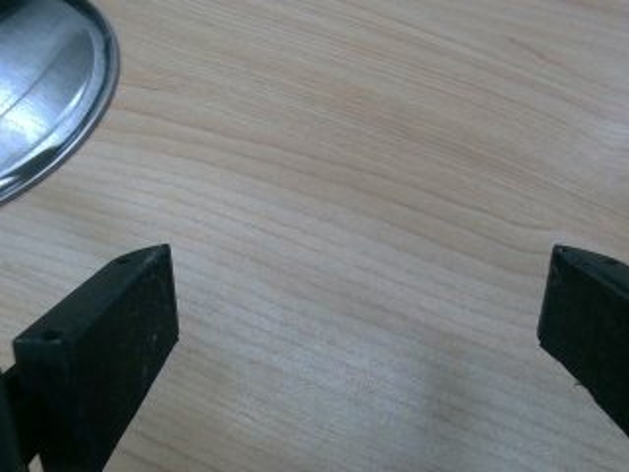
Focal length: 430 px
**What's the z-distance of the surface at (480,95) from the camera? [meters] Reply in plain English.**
In this image, the depth of the surface at (480,95) is roughly 0.177 m.

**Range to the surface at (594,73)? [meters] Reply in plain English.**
The surface at (594,73) lies at roughly 0.183 m from the camera.

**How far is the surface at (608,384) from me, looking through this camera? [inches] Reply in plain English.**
Measured from the camera, the surface at (608,384) is 2.9 in away.

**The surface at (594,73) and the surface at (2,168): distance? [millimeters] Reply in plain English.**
distance from the surface at (594,73) to the surface at (2,168) is roughly 241 mm

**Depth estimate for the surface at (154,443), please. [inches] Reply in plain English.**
Looking through the camera, the surface at (154,443) is about 4.5 in away.

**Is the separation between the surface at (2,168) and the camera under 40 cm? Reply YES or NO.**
YES

